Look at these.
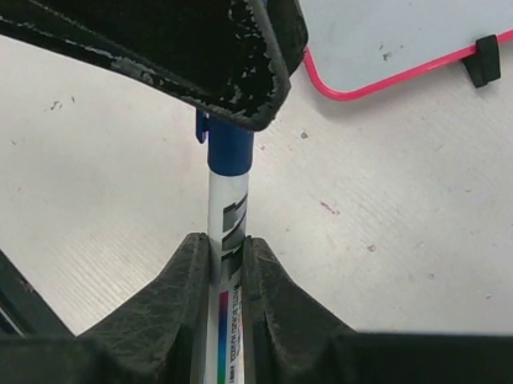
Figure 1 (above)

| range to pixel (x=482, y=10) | 358 mm. |
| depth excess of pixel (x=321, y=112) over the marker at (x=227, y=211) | 263 mm. |
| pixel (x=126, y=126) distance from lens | 412 mm. |
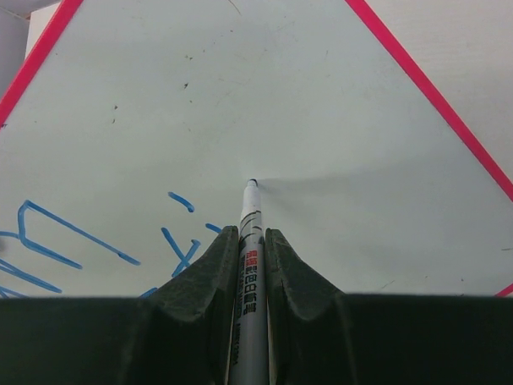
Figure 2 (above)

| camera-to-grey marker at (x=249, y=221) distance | 149 mm. |
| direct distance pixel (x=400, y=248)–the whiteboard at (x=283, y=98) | 117 mm. |
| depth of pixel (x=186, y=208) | 193 mm. |
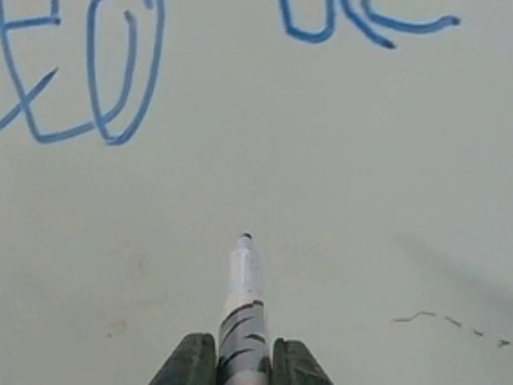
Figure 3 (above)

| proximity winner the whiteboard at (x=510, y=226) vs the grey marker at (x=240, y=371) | The grey marker. |
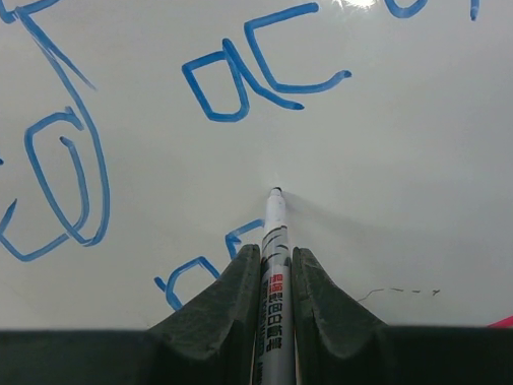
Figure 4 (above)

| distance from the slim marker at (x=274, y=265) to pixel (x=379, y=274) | 90 mm. |
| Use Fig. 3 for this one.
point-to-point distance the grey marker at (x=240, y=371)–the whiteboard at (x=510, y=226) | 166 mm. |
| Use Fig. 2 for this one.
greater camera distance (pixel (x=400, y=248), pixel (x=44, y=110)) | Pixel (x=400, y=248). |
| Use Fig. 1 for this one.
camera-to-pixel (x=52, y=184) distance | 410 mm. |
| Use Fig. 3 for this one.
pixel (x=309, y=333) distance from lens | 293 mm. |
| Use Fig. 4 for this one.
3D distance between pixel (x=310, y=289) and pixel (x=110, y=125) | 113 mm. |
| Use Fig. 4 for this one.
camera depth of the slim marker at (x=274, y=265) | 130 mm. |
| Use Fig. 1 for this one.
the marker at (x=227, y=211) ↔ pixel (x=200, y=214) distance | 262 mm. |
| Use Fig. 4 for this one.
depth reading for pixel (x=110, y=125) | 176 mm. |
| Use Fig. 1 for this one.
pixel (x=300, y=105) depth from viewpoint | 400 mm. |
